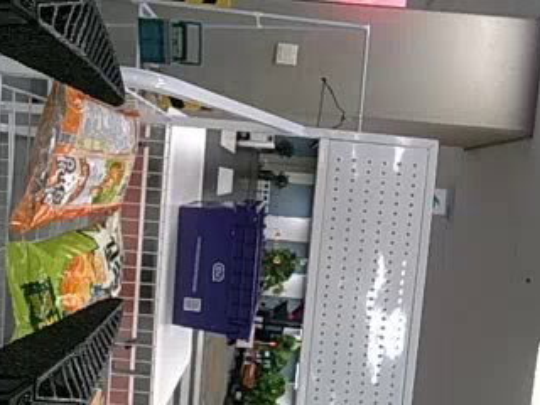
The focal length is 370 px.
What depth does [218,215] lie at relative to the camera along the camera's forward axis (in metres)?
1.458

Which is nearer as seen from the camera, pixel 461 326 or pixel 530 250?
pixel 530 250

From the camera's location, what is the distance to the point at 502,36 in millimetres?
2193

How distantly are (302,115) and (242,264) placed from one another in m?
1.183

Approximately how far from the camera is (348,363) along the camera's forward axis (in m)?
0.612

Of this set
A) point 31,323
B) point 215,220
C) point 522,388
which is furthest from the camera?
point 522,388

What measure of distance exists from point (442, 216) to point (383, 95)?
1.622m

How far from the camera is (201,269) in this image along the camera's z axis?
4.877 feet

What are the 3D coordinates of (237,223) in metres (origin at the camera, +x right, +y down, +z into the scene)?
(-0.129, 0.083, 1.447)

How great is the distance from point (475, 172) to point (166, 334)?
8.439 ft

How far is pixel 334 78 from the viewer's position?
225.0cm

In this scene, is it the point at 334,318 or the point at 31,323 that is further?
the point at 334,318

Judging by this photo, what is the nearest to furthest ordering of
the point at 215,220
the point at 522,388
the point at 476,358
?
the point at 215,220
the point at 522,388
the point at 476,358

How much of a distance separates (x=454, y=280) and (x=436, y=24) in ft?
6.577

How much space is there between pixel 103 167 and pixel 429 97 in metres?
2.205

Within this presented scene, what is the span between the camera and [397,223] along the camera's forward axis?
0.594 meters

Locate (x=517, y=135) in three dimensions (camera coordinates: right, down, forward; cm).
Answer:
(155.9, -42.0, 227.4)

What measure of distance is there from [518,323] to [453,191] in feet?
4.258

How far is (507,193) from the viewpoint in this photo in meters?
2.413

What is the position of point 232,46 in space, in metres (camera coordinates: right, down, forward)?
(-0.236, -0.973, 2.267)

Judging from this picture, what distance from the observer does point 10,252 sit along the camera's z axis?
37.0cm

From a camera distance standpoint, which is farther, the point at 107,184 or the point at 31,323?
the point at 107,184

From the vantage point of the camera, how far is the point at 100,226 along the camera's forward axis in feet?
1.753
